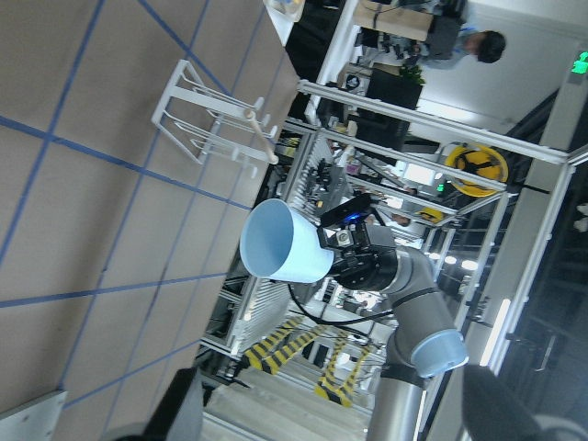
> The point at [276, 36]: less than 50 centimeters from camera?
Nope.
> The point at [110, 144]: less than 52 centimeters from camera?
Nope.
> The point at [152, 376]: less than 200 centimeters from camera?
Yep.
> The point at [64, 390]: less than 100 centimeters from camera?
Yep.
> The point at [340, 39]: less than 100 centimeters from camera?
Nope.
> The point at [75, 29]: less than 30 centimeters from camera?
Nope.
